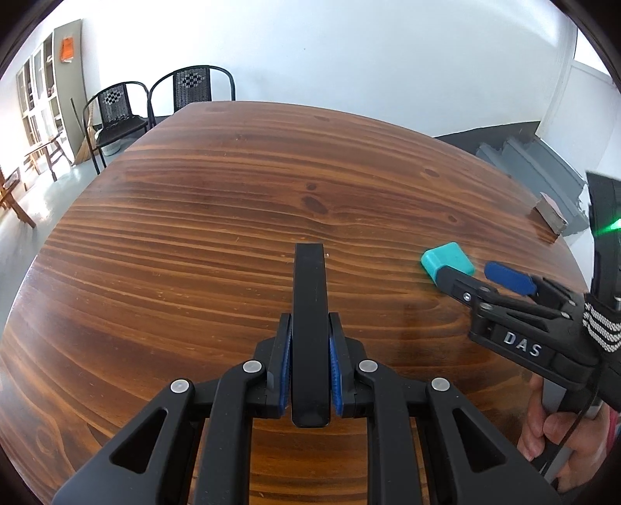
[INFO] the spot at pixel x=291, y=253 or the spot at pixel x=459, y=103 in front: The spot at pixel x=291, y=253.
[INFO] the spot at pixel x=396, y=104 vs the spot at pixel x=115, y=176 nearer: The spot at pixel x=115, y=176.
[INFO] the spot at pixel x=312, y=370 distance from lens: 8.9 cm.
